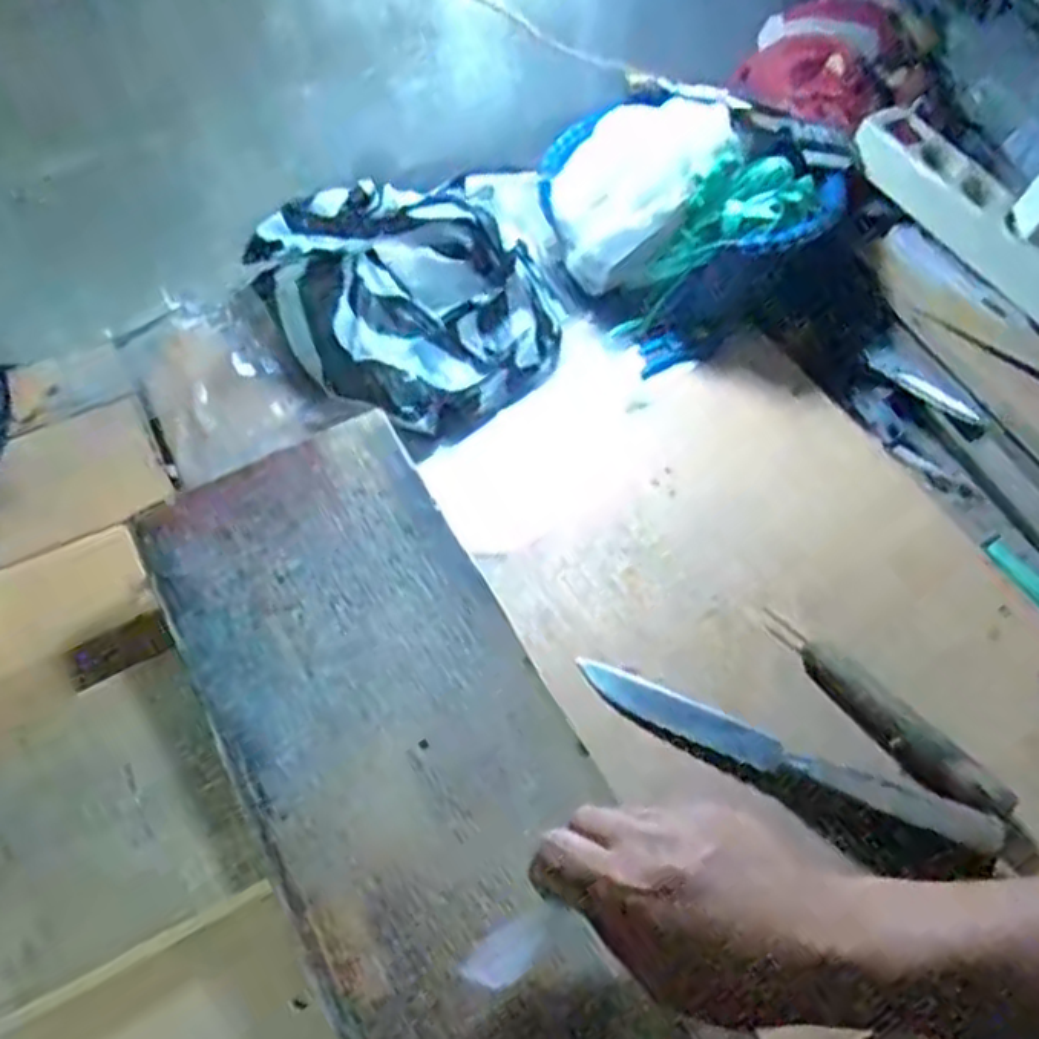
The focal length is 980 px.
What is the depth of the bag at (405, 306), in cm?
74.7
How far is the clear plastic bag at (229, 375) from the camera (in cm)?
76.9
